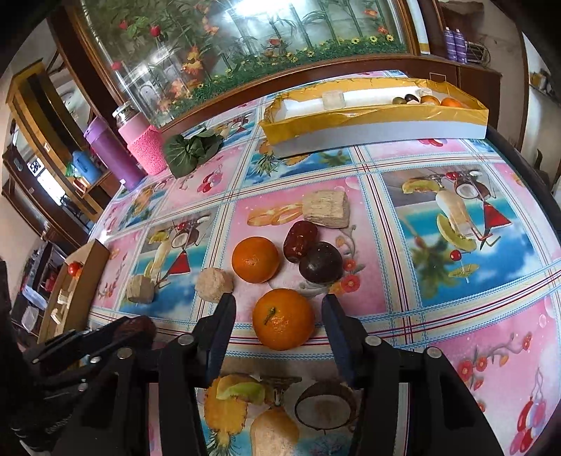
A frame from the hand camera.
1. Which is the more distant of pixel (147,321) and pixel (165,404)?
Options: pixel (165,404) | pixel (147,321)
pixel (147,321)
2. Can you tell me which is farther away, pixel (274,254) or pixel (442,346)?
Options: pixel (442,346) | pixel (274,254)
pixel (274,254)
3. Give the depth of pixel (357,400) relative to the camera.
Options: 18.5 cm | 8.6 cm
8.6 cm
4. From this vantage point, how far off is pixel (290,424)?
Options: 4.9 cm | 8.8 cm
8.8 cm
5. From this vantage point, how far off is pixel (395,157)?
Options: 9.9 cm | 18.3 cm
18.3 cm
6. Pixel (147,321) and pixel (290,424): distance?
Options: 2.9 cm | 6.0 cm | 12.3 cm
12.3 cm
